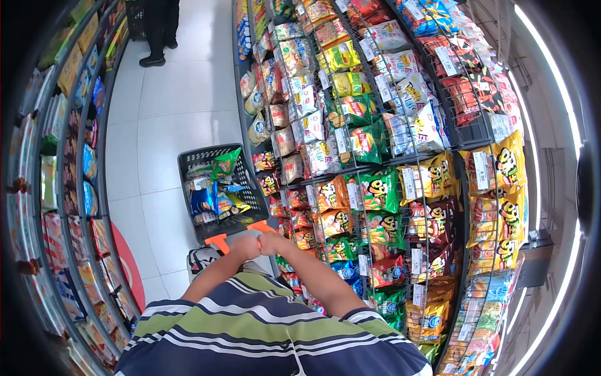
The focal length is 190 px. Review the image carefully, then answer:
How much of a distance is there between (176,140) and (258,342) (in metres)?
1.465

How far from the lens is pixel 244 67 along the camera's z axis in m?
1.503

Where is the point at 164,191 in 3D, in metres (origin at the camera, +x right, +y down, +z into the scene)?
(-0.988, 0.014, 1.160)

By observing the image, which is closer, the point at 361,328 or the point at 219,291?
the point at 361,328

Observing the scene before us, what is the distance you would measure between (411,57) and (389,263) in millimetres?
927

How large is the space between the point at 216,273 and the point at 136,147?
1.328 metres

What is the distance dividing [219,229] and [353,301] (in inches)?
30.42

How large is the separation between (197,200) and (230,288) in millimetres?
708

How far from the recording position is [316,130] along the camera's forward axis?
903 mm

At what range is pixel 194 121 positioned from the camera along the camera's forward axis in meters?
1.308

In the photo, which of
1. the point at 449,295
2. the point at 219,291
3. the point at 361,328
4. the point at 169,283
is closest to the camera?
the point at 361,328

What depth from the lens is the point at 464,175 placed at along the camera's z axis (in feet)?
1.397

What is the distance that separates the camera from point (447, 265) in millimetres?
528

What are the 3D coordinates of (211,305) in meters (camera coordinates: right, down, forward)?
(-0.149, 0.194, 0.256)

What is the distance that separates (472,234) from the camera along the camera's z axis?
0.393 metres

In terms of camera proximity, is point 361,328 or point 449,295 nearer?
point 361,328

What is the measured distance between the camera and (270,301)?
349 millimetres

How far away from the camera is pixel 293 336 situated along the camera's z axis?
22.4 cm

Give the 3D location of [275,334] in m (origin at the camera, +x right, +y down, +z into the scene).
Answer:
(-0.035, 0.213, 0.224)

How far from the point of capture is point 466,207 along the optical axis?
0.430 metres

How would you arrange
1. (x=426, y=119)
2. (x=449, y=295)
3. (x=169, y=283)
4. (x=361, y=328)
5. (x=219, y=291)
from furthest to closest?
(x=169, y=283)
(x=449, y=295)
(x=426, y=119)
(x=219, y=291)
(x=361, y=328)

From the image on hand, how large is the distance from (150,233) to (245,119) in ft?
3.845

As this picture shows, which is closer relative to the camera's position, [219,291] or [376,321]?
[376,321]
